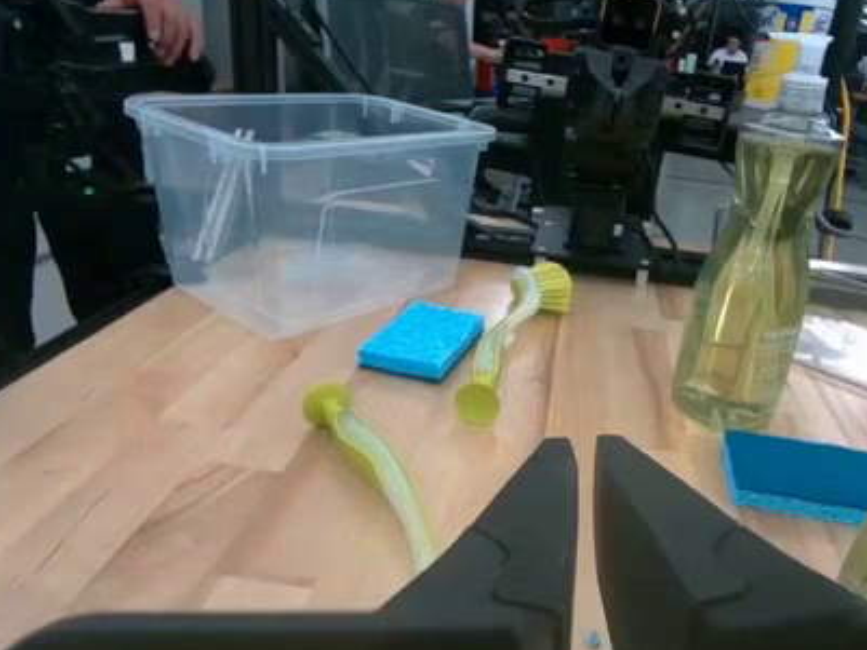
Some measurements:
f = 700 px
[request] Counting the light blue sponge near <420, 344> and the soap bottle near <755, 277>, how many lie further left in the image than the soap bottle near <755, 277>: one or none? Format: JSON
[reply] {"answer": "one"}
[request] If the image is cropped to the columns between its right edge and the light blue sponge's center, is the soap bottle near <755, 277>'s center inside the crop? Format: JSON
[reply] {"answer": "yes"}
